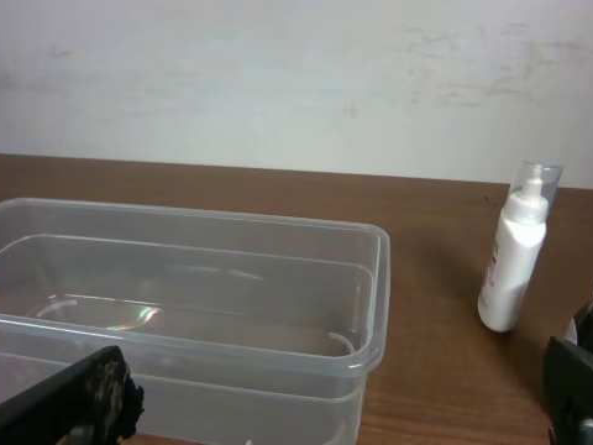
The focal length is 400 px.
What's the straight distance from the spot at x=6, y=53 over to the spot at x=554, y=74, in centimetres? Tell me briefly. Best guess: 82.0 cm.
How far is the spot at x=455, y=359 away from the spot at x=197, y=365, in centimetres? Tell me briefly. Somewhere around 20.3 cm.
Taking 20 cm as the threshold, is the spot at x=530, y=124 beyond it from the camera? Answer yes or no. yes
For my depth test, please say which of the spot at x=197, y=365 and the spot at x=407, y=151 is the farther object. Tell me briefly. The spot at x=407, y=151 is further.
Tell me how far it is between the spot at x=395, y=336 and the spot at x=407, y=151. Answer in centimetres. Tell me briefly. About 34.4 cm, straight-line.
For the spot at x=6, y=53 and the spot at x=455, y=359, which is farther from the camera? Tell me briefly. The spot at x=6, y=53, it's more distant.
